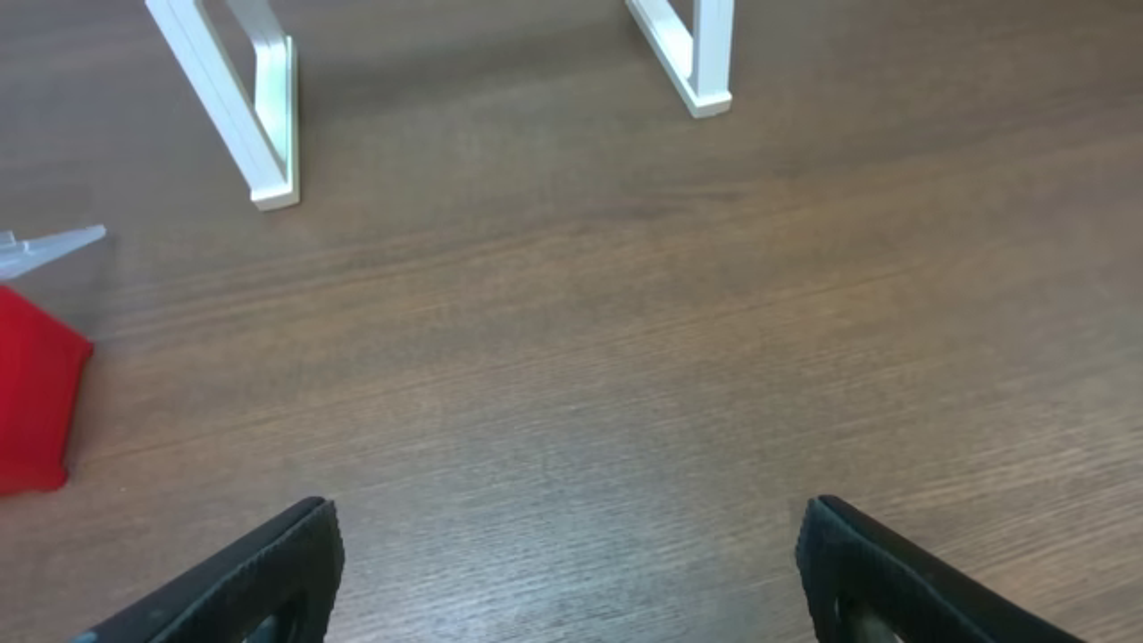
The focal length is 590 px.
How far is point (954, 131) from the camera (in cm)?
36.7
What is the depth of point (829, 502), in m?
0.090
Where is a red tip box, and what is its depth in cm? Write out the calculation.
Position in the image: (45, 350)
Edges: (46, 313), (46, 490)
Size in the image = 490 - 313 = 177 px
Physical size ~ 8.6 cm
Depth = focal length * physical size / size in the image = 590 * 8.6 / 177 = 28.7 cm
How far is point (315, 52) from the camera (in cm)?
43.9
